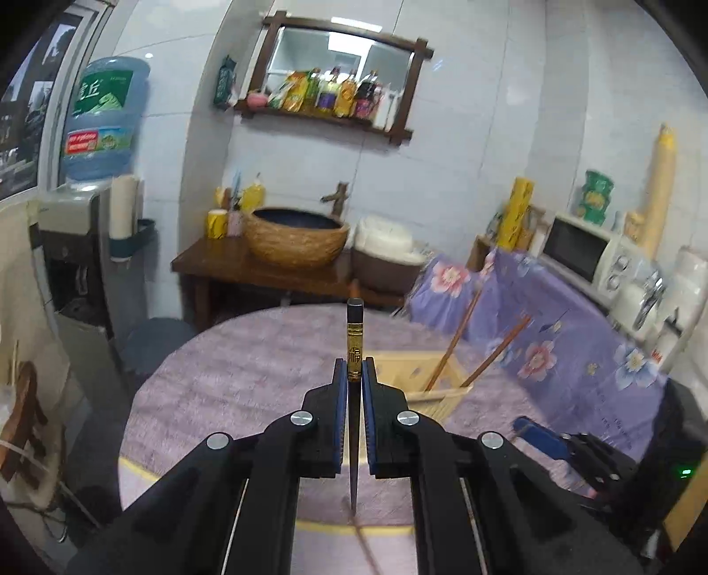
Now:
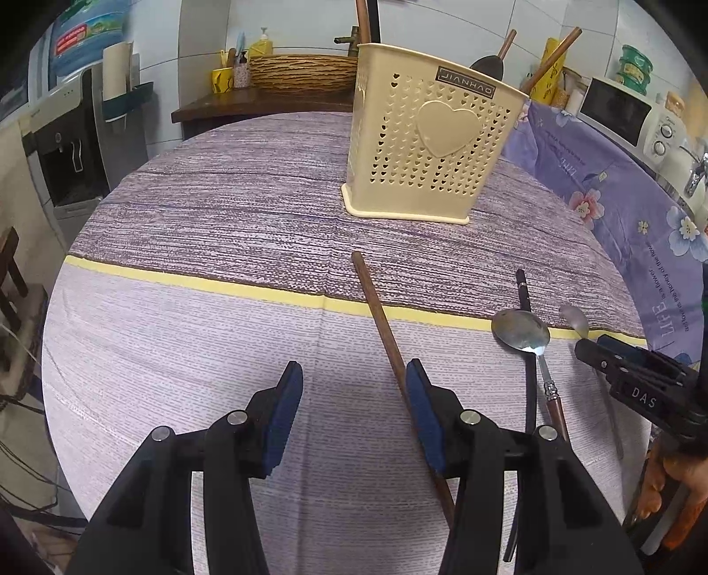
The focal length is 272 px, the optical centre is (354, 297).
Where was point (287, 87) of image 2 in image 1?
[278, 259]
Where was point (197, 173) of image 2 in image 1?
[218, 402]
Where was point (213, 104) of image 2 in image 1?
[208, 261]
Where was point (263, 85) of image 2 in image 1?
[255, 251]
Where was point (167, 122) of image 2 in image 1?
[165, 265]
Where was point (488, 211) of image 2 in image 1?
hidden
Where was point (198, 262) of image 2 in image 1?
hidden
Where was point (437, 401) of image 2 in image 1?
on the gripper
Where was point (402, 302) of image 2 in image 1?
[373, 525]
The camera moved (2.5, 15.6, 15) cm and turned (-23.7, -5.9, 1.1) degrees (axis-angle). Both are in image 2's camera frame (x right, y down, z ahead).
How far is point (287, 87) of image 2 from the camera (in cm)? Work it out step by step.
Same point in image 1: (278, 259)
Lens distortion: too large to triangulate
Depth by eye ≈ 59.2 cm
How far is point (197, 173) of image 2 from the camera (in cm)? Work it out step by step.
Same point in image 1: (218, 402)
Lens distortion: too large to triangulate
Depth by eye ≈ 26.9 cm
